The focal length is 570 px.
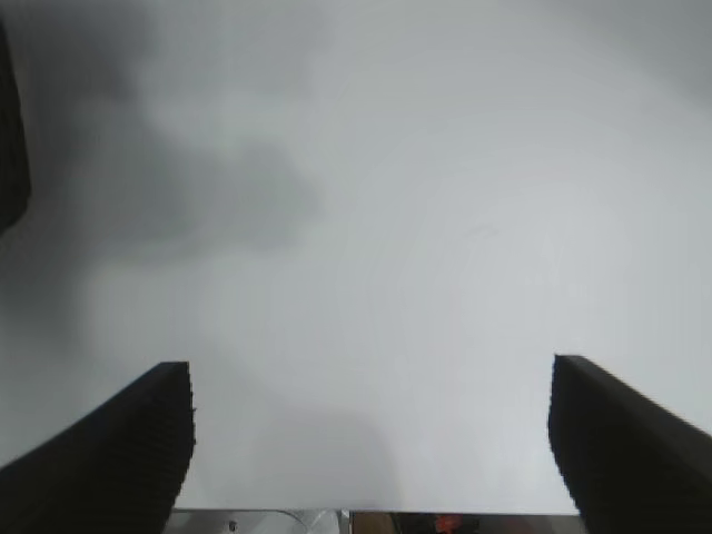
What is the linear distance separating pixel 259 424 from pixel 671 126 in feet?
1.041

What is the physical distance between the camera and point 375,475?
0.379 metres

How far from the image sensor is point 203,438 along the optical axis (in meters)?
0.370

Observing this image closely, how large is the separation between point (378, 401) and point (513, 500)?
11.5 cm

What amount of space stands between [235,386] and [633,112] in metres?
0.299

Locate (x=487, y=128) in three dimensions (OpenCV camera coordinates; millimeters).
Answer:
(78, -77, 347)

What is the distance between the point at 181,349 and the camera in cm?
35.9

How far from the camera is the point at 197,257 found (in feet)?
1.149

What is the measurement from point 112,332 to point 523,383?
262mm

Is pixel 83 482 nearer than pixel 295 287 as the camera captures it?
Yes

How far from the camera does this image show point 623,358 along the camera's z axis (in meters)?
0.371

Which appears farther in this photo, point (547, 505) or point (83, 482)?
point (547, 505)

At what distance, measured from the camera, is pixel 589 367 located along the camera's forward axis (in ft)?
0.364

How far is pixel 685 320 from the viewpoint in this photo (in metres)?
0.370

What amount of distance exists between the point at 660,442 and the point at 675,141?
0.323 meters

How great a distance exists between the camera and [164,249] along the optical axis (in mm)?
349

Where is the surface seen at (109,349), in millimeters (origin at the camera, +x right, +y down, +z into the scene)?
(-156, 59, 358)

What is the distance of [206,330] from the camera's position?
358mm

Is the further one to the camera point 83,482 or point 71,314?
point 71,314

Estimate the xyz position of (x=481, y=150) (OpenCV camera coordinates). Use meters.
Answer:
(0.074, -0.063, 0.349)

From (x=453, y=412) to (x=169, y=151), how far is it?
0.791ft
